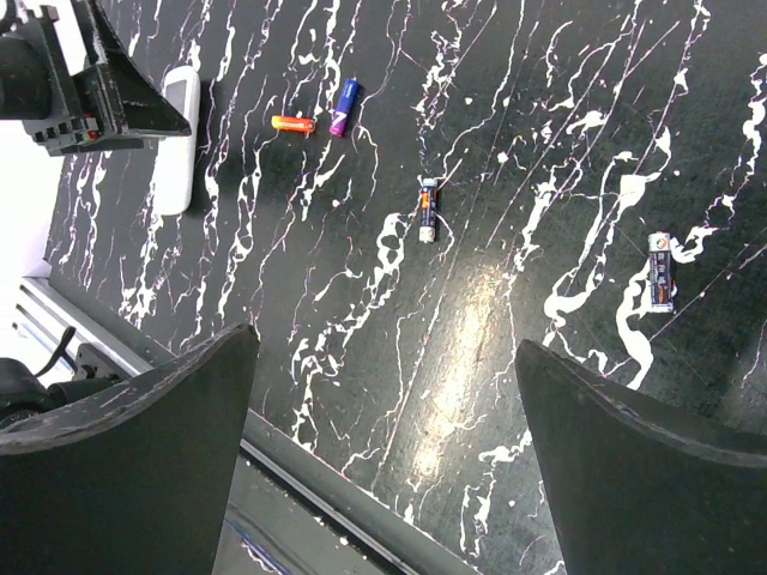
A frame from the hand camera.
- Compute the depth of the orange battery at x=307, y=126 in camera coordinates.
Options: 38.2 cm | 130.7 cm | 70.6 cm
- 38.2 cm
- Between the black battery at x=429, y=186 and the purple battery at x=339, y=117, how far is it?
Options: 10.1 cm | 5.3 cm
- 10.1 cm
